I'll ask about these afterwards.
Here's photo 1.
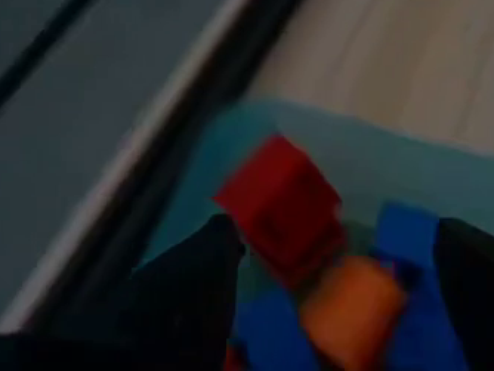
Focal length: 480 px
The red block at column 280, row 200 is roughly 3.2 cm across.
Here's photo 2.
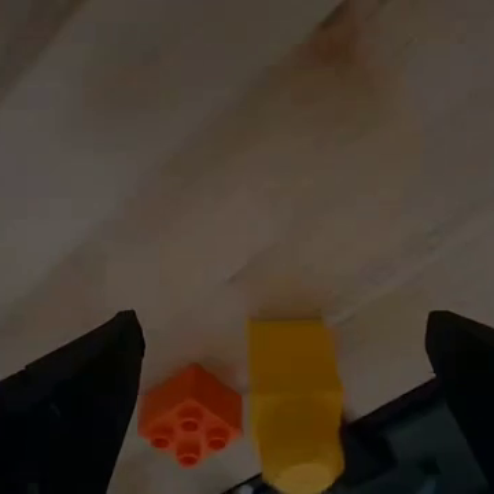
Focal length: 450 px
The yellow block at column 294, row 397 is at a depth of 14.9 cm.
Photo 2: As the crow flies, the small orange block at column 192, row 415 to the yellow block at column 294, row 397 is 4.8 cm.
